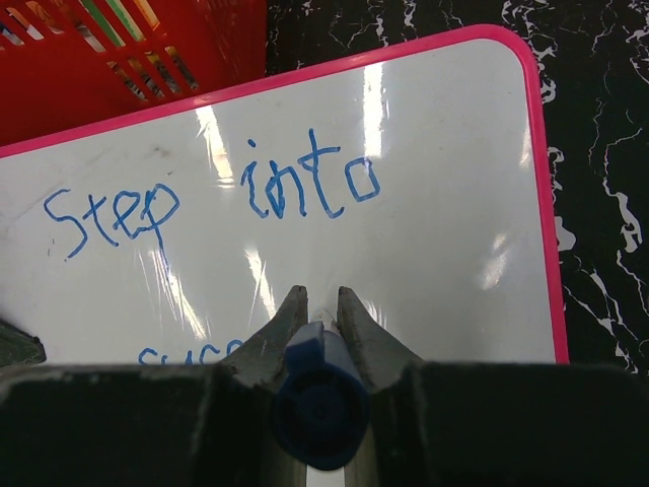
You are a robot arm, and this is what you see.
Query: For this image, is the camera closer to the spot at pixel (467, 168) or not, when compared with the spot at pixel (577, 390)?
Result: no
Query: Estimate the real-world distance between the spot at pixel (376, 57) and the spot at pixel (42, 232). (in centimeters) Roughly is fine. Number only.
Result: 21
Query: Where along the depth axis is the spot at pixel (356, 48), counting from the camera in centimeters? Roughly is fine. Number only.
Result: 46
